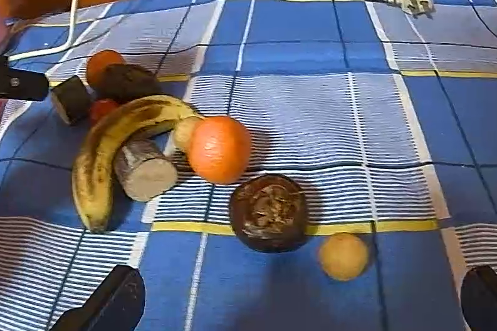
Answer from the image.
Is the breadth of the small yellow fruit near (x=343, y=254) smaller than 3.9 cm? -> yes
